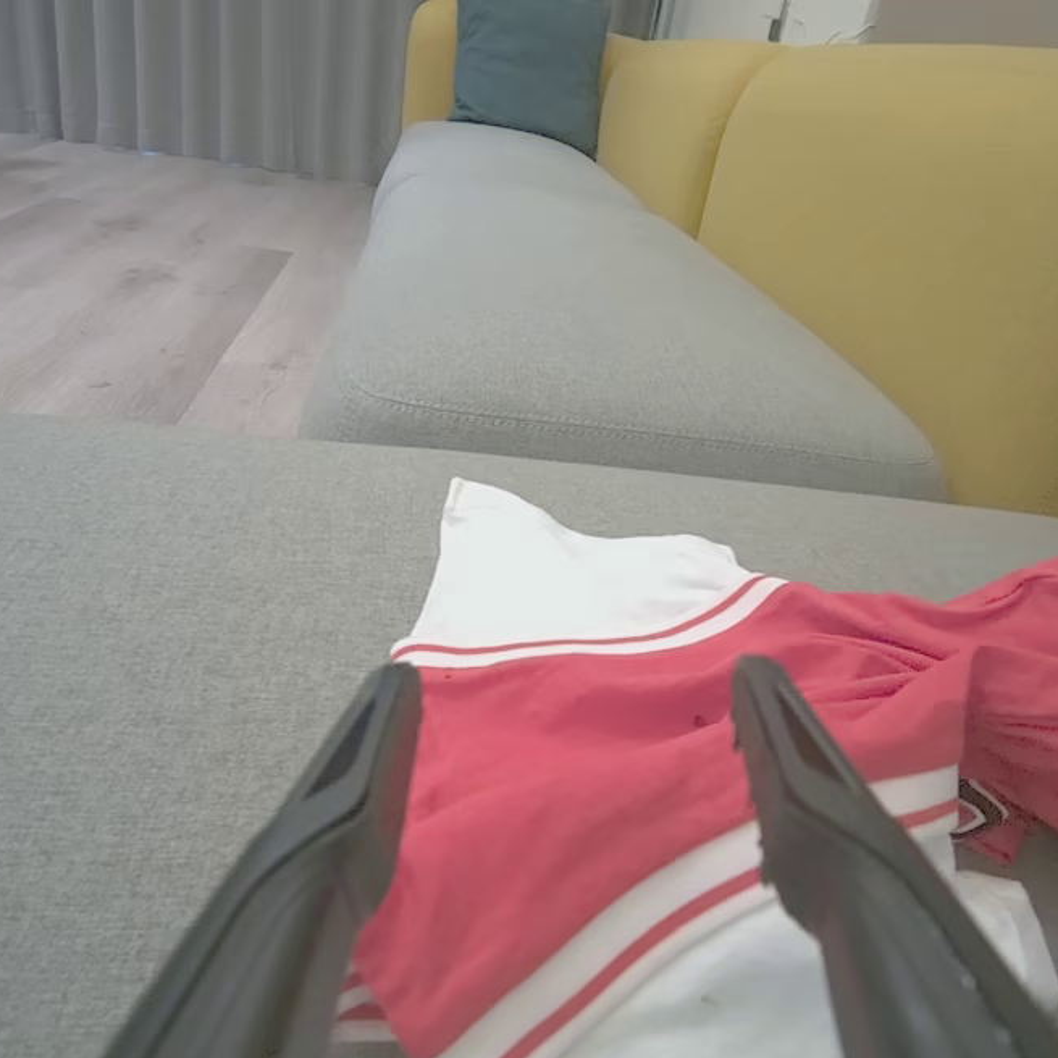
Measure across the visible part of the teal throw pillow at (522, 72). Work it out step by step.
Physical size ≈ 42.9 cm
Edges: (456, 68), (598, 78)
Size in the image = √((598 − 456)² + (78 − 68)²) = 142 px
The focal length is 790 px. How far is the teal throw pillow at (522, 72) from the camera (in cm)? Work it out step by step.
Distance = focal length × physical size ÷ size in the image = 790 × 42.9 ÷ 142 = 238.7 cm
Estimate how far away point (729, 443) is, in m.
0.634
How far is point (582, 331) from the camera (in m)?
0.694
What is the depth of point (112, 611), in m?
0.270
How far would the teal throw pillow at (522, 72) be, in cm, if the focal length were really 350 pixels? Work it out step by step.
Distance = focal length × physical size ÷ size in the image = 350 × 42.9 ÷ 142 = 105.7 cm
